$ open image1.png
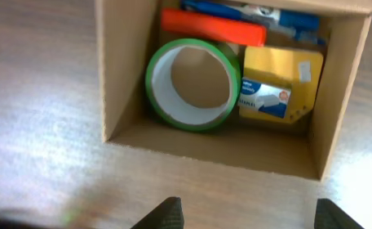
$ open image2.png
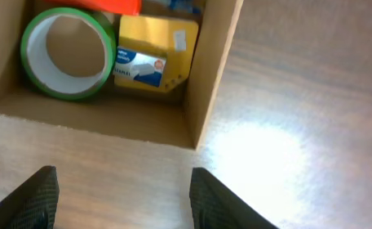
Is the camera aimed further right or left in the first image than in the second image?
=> left
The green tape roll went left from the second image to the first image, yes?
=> no
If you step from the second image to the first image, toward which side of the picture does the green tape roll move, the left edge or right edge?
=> right edge
